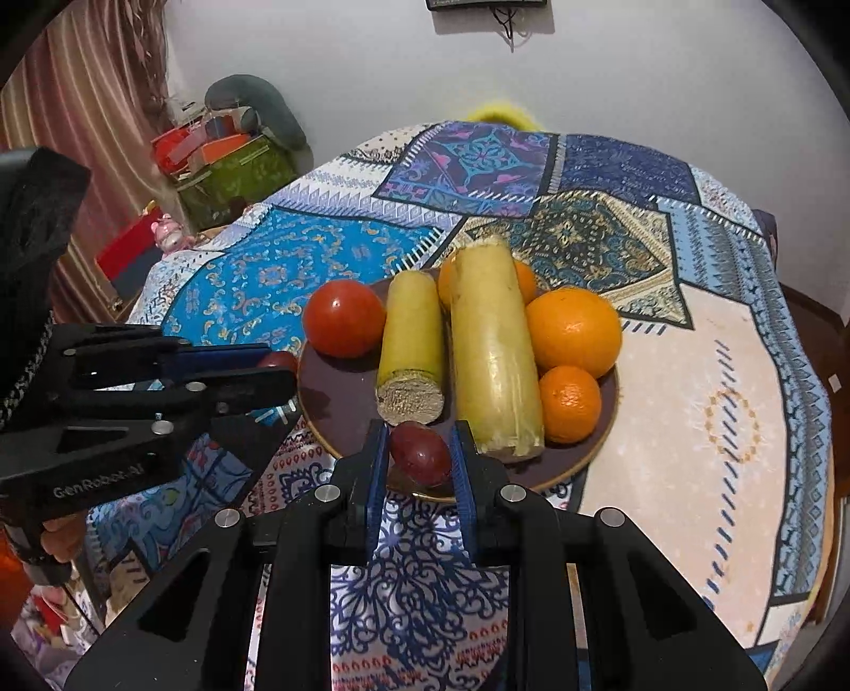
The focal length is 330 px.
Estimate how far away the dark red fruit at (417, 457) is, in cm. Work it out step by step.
True size ~ 1.9 cm
Opposite edges: (405, 473), (437, 433)
Size in pixels = sqrt((437 - 405)**2 + (473 - 433)**2) = 51 px
Distance = focal length * true size / size in pixels = 330 * 1.9 / 51 = 12.3 cm
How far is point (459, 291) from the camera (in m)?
0.156
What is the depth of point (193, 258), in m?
0.327
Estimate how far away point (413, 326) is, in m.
0.183
